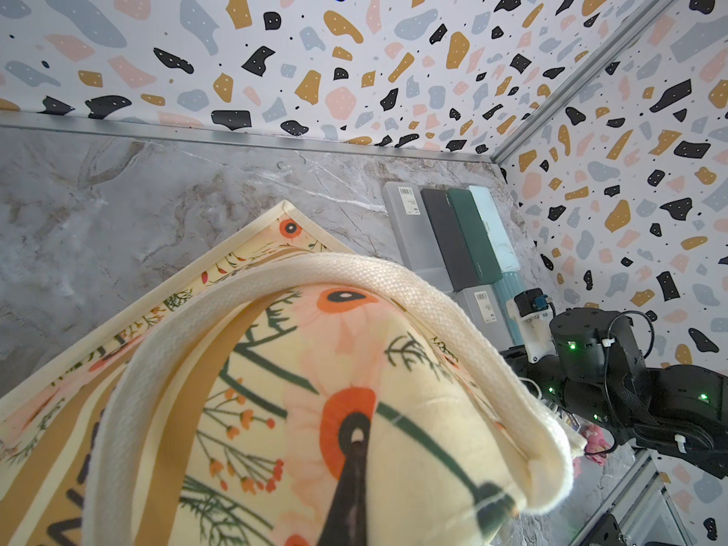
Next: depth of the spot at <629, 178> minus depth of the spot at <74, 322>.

about 30.8 cm

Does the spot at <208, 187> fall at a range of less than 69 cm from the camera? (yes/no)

yes

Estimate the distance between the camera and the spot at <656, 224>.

about 59.9 cm

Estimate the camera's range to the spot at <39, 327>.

about 30.3 cm

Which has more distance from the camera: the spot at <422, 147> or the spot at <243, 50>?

the spot at <422, 147>

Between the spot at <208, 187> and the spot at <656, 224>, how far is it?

about 82.3 cm

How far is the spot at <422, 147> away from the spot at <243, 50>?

about 41.4 cm

